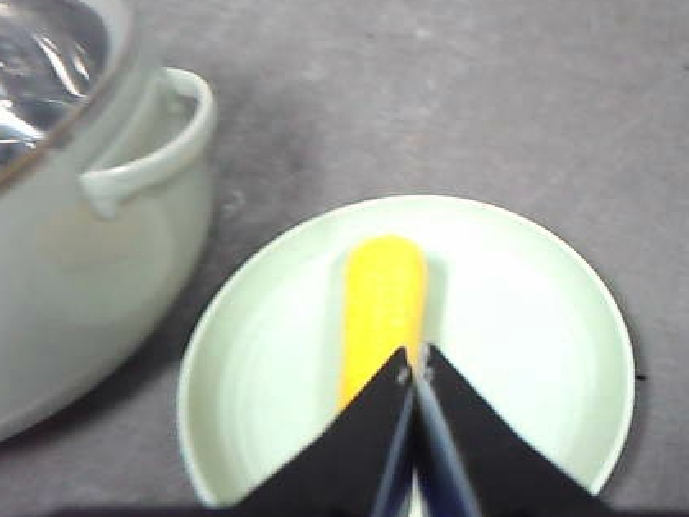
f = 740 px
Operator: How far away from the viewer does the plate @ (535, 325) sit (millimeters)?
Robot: 356 mm
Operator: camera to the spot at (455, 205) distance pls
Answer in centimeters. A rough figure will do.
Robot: 39 cm
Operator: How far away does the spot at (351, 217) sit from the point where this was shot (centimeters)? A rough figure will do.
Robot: 40 cm
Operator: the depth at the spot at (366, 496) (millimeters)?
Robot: 83 mm
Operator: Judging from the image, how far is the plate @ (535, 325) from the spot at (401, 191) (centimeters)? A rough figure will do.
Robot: 12 cm
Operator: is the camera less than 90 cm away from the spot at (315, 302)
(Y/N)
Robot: Y
